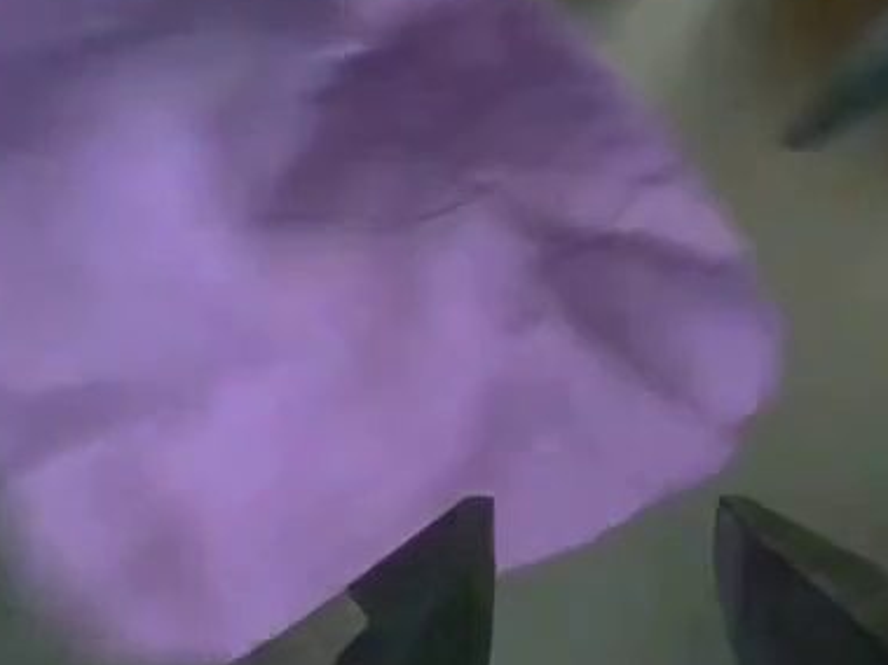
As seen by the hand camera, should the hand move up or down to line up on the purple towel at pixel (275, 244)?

Up.

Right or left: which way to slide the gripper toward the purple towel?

Left.

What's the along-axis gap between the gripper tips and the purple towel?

6.8 cm.

